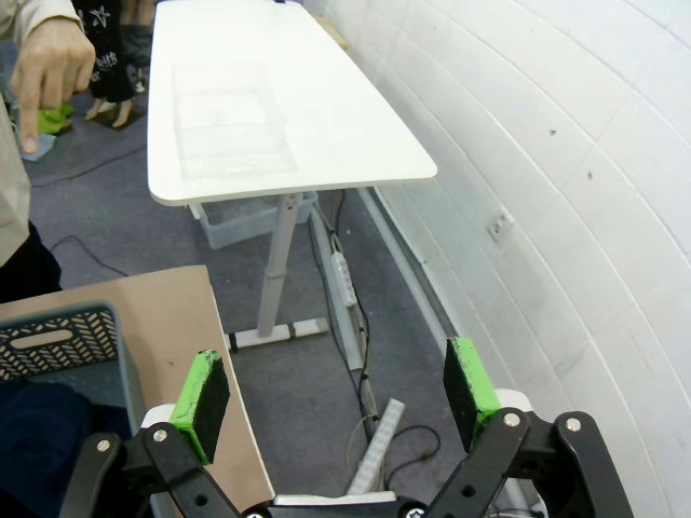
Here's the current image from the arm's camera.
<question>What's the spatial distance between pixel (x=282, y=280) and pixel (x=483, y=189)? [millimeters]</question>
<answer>My estimate is 772 mm.</answer>
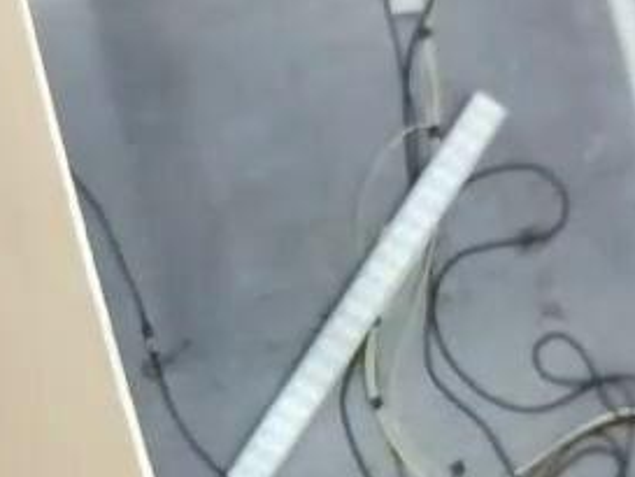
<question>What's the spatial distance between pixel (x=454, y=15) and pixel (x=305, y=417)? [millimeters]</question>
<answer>My estimate is 708 mm.</answer>
